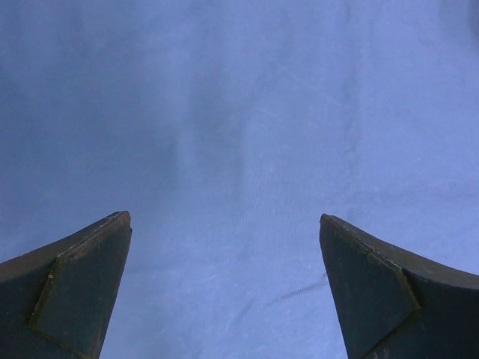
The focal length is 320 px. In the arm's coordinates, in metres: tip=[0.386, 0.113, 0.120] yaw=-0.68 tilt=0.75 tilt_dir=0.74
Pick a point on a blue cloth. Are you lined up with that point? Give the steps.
Blue cloth: at (230, 117)
Going straight down, the gripper lands at: (207, 188)
Offset right in the picture: about 0.018 m
Offset up in the picture: about 0.053 m
Picture right, in the arm's axes = (cos(yaw), sin(yaw)) = (cos(-0.68), sin(-0.68)) = (0.778, -0.629)
Picture up, in the arm's axes = (-sin(yaw), cos(yaw)) = (0.629, 0.778)
Move = offset right * picture right + offset up * picture up = 0.018 * (0.778, -0.629) + 0.053 * (0.629, 0.778) = (0.047, 0.030) m
Target = tip + move = (0.386, 0.113) + (0.047, 0.030) = (0.433, 0.143) m
Length of the move = sqrt(0.047^2 + 0.030^2) = 0.056 m
Lined up (within 0.02 m)? 0.056 >= 0.02, so no
